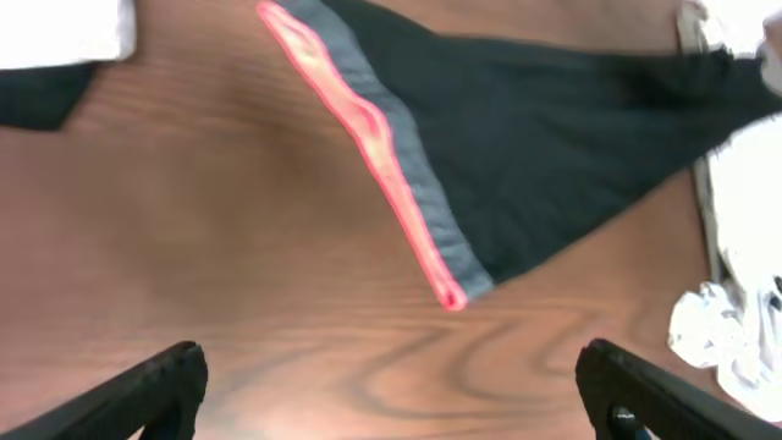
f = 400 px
Q: remaining gripper advance to the black fabric at x=42, y=91 in cm?
A: About 23.0 cm along the axis.
Q: The black fabric at x=42, y=91 is on the left or the right of the end effector?
A: The black fabric at x=42, y=91? left.
Q: Left or right of the claw is the red strip?
A: The answer is left.
